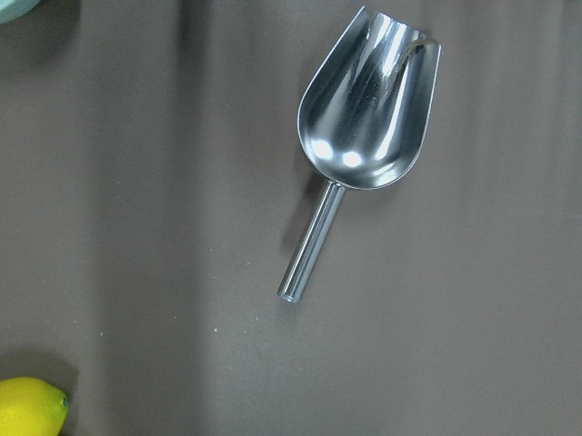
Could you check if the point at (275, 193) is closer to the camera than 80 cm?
yes
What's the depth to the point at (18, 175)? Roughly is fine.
about 34 cm
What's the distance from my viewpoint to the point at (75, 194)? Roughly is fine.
about 35 cm
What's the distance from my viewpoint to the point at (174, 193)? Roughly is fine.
about 35 cm
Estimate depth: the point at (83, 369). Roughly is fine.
about 36 cm
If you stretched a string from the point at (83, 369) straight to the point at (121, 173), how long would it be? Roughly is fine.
about 17 cm
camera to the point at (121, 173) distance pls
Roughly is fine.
about 35 cm
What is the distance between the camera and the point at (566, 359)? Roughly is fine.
about 39 cm
